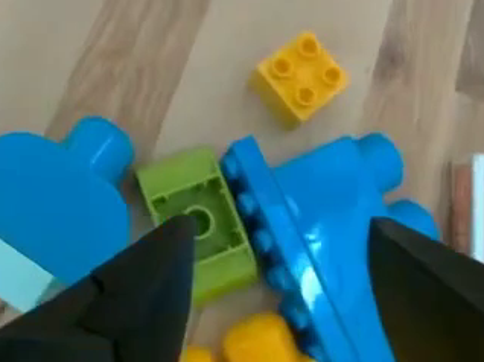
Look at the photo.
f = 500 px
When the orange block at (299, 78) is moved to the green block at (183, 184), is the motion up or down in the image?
down
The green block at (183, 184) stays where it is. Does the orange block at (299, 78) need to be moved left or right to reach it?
left
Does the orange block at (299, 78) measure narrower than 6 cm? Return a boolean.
true
